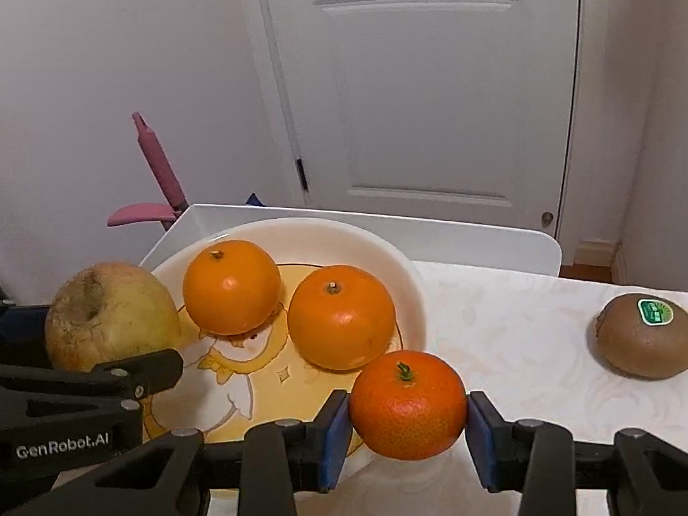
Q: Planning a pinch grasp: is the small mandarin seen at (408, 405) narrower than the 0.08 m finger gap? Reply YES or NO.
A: YES
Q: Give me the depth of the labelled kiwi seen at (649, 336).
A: 0.220 m
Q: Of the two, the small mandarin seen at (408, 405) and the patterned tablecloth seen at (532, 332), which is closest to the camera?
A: the small mandarin
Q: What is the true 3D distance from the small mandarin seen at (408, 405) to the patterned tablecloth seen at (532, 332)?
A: 0.162 m
